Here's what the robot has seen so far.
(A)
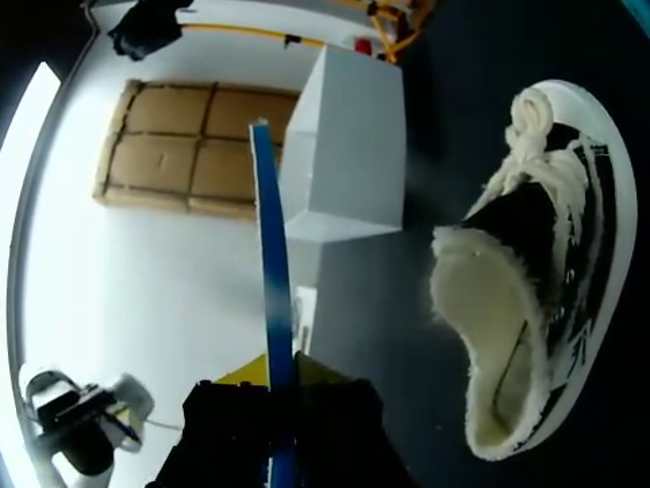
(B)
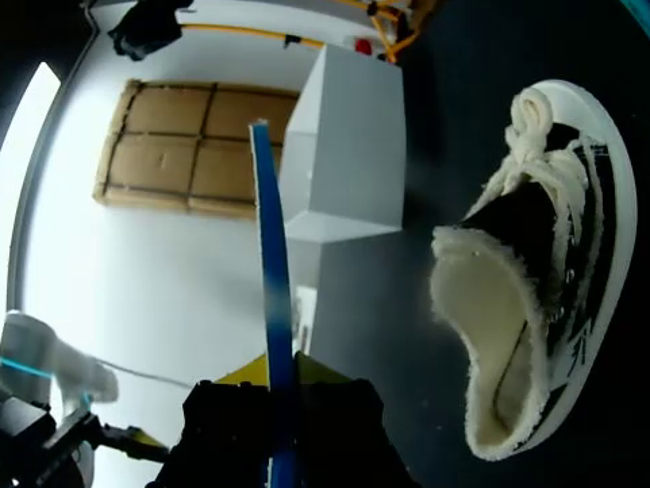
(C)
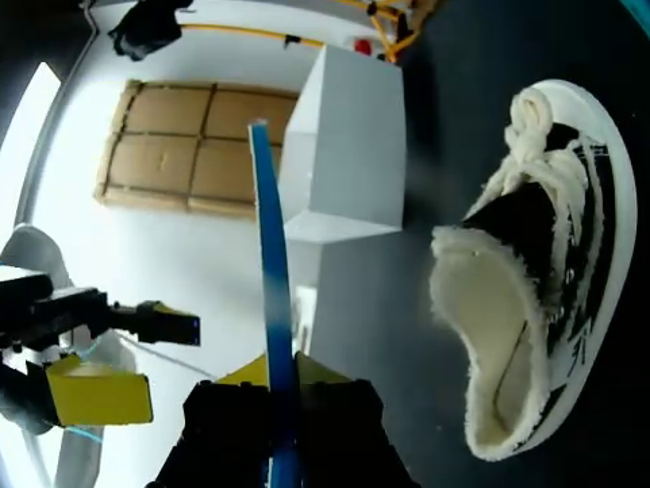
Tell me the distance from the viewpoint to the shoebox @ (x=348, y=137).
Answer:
0.38 meters
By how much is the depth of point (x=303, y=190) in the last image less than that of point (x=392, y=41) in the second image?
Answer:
1.04 meters
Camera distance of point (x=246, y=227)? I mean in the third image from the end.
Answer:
1.53 meters
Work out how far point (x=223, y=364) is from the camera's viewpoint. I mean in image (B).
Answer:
1.44 meters
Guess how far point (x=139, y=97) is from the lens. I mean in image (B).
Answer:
1.31 meters
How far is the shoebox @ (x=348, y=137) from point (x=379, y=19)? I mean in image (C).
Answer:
1.98 meters
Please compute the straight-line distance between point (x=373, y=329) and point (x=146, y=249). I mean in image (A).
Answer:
1.42 meters
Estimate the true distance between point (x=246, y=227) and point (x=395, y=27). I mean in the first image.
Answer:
1.81 meters
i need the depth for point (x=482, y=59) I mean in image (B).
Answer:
0.24 meters
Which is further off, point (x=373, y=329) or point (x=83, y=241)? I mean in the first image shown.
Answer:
point (x=83, y=241)
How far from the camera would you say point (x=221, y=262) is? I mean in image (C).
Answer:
1.48 meters
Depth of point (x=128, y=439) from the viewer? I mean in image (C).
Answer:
1.18 meters
